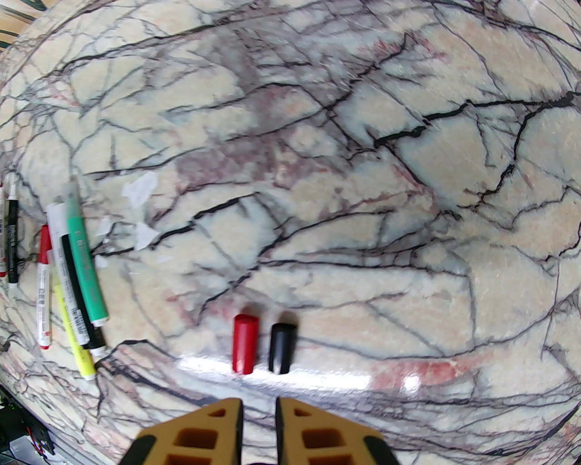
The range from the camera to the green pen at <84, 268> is 22.7 centimetres.
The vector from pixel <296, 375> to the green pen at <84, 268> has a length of 19.0 centimetres.
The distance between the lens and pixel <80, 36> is 25.6 centimetres.
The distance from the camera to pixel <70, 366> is 25.9 centimetres.
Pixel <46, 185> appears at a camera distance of 26.3 centimetres.
